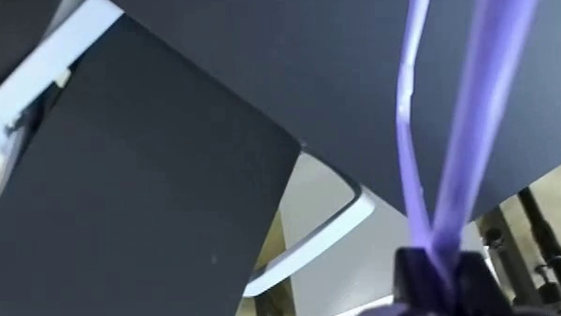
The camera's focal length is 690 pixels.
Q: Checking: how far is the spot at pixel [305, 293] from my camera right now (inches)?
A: roughly 61.9 in
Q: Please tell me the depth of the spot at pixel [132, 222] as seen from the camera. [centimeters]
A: roughly 100.9 cm
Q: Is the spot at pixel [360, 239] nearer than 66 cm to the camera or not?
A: no
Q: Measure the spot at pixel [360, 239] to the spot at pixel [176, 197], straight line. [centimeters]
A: roughly 64.1 cm
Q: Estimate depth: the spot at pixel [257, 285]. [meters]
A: roughly 1.208 m
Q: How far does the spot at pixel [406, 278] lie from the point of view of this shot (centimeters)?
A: roughly 15.1 cm
